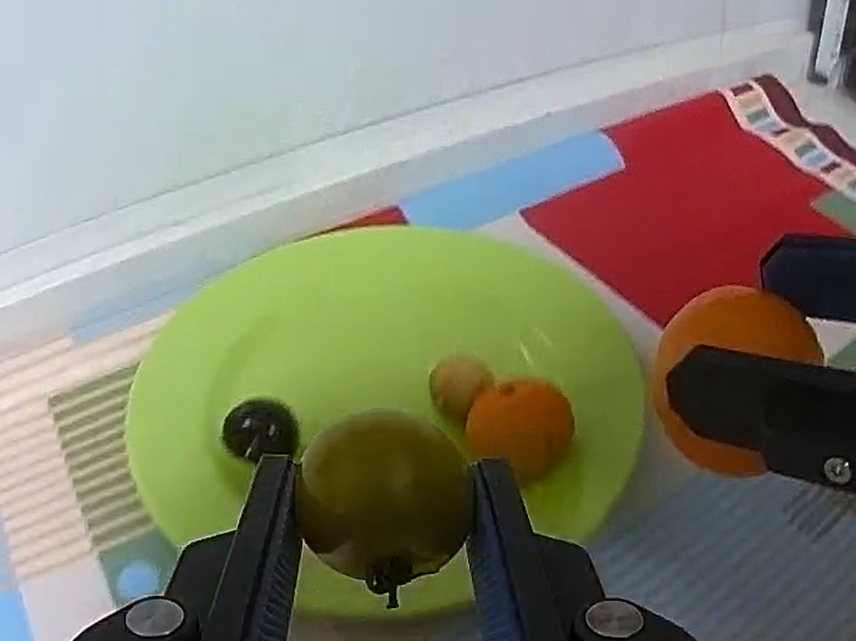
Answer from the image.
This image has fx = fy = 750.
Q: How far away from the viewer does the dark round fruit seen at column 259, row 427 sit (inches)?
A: About 11.1 in.
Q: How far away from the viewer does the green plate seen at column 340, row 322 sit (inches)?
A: About 14.1 in.
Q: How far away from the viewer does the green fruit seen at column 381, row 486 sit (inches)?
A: About 4.1 in.
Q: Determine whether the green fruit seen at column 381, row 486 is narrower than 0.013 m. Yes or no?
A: No
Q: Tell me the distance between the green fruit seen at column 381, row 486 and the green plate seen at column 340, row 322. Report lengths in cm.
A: roughly 25.7 cm
